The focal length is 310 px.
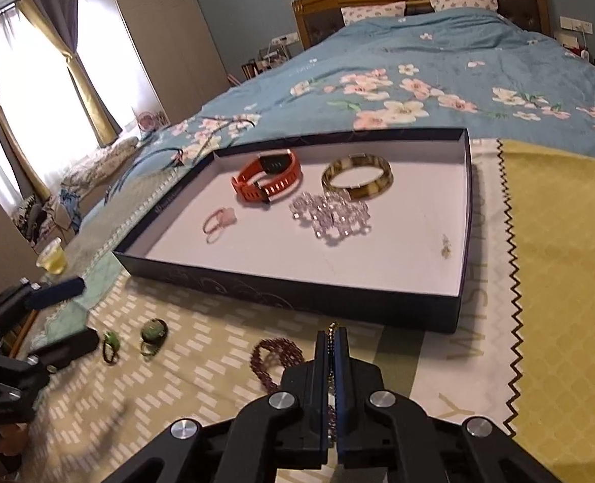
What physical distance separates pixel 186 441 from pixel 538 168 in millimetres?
294

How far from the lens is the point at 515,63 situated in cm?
73.9

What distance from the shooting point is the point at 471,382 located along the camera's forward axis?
4.60 inches

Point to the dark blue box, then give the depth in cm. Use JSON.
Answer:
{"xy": [286, 290], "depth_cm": 17.1}

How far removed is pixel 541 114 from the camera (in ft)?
1.464

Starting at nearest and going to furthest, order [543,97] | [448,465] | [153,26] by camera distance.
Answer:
[448,465] → [543,97] → [153,26]

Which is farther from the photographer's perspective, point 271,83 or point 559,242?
point 271,83

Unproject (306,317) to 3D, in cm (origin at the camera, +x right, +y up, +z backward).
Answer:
(0.5, -4.5, -17.9)

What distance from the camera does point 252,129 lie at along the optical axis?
0.643m

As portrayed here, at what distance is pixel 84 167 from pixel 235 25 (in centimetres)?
172.7

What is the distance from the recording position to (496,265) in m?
0.159

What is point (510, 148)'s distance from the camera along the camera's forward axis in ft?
0.737

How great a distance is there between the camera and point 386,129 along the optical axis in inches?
10.63

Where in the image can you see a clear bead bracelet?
[332, 217]

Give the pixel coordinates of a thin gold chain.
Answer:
(332, 339)

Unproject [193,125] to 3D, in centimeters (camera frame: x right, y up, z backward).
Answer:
(-40.0, 44.1, -108.1)

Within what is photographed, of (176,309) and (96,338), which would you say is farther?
(176,309)

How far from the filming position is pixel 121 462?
135 millimetres

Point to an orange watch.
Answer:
(268, 179)

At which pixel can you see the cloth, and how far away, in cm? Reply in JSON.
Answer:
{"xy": [580, 268], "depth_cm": 13.0}

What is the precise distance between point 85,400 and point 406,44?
1.446 m

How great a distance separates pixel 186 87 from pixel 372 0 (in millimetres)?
1658
